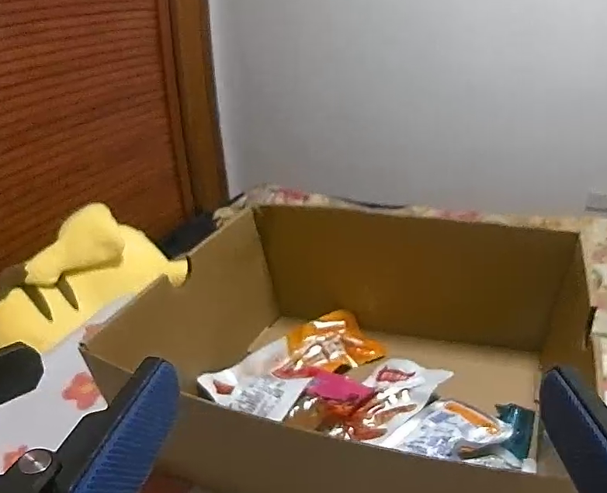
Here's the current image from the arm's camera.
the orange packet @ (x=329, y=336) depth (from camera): 43 cm
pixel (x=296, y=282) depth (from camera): 48 cm
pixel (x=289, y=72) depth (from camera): 213 cm
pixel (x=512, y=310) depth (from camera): 39 cm
